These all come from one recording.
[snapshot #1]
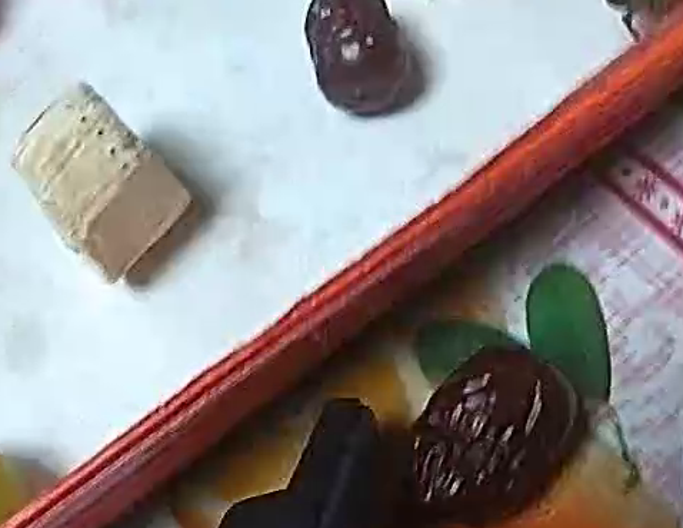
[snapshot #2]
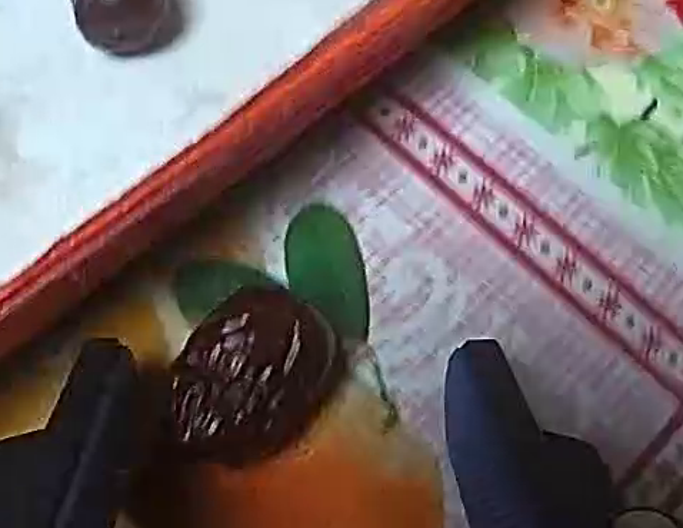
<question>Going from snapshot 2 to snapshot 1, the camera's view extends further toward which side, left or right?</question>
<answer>left</answer>
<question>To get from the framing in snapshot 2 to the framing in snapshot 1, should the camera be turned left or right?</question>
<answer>left</answer>
